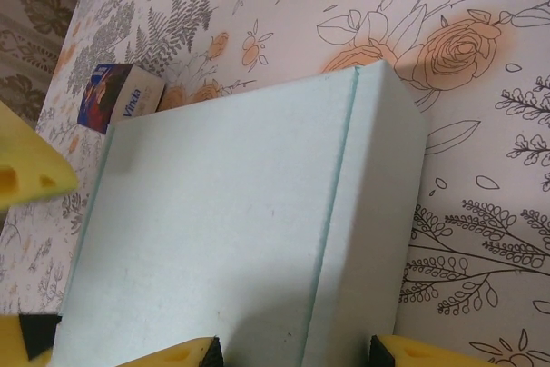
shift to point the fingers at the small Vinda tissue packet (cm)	left by 11.3, then up by 4.9
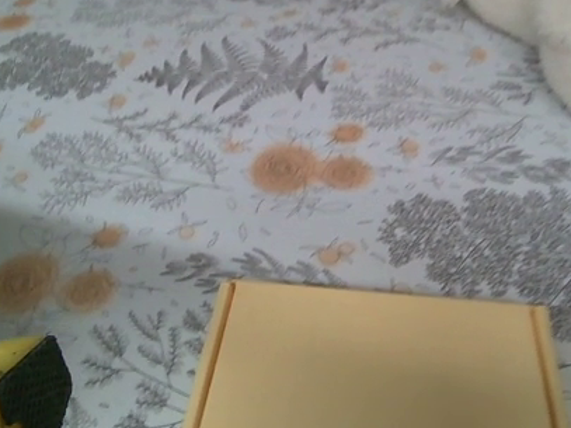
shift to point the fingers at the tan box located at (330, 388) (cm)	right by 0.4, then down by 11.4
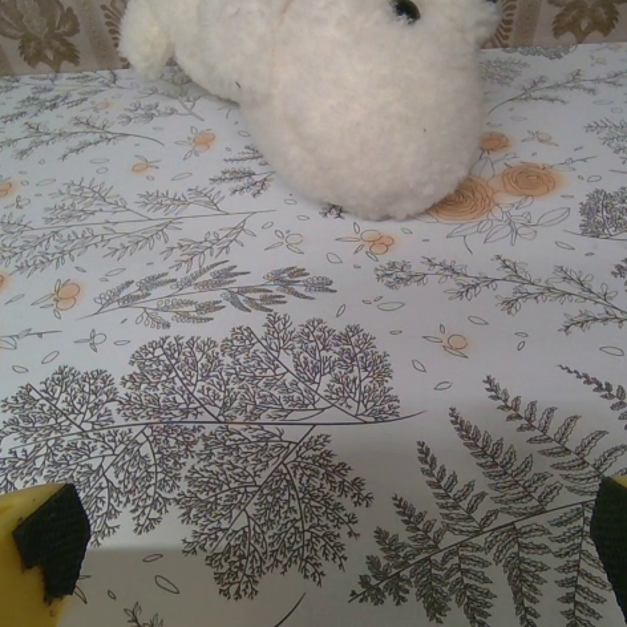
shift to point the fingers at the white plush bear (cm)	right by 0.8, then up by 6.5
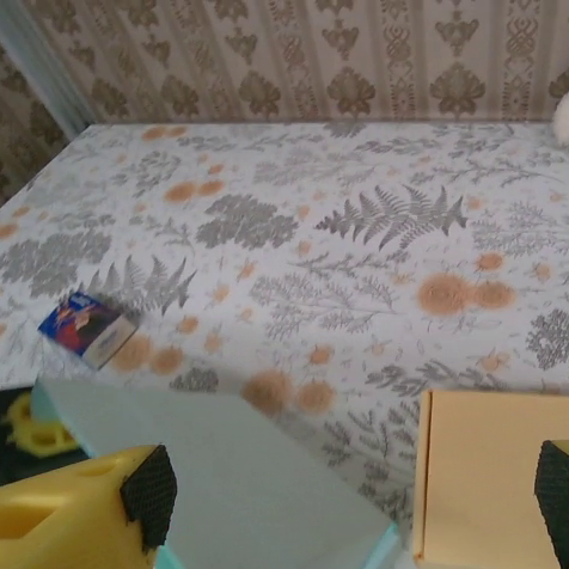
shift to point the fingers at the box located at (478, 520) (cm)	right by 7.0, then down by 15.3
